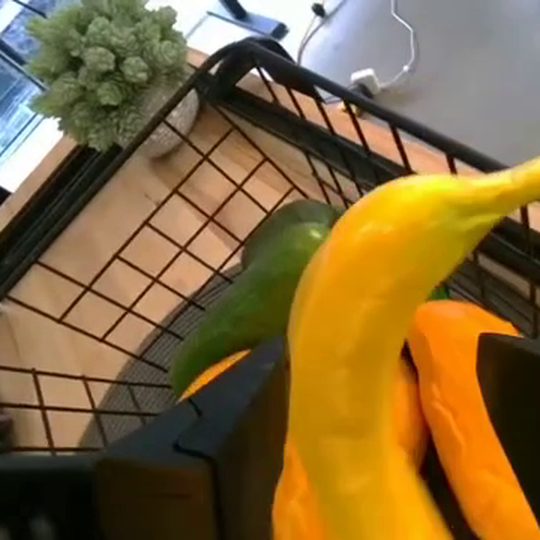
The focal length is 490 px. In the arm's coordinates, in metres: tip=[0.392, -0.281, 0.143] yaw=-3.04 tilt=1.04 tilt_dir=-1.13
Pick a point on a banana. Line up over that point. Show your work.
Banana: pixel (377, 302)
Spot straight below the gripper: (523, 473)
Offset right in the picture ~ -0.007 m
Offset up in the picture ~ 0.020 m
Picture right, in the arm's axes = (cos(yaw), sin(yaw)) = (cos(-3.04), sin(-3.04)) = (-0.995, -0.101)
Picture up, in the arm's axes = (-sin(yaw), cos(yaw)) = (0.101, -0.995)
Move = offset right * picture right + offset up * picture up = -0.007 * (-0.995, -0.101) + 0.020 * (0.101, -0.995) = (0.009, -0.019) m
Target = tip + move = (0.392, -0.281) + (0.009, -0.019) = (0.401, -0.300) m
Length of the move = sqrt(0.009**2 + (-0.019)**2) = 0.021 m
Lined up before the move (within 0.02 m)? 0.021 >= 0.02, so no
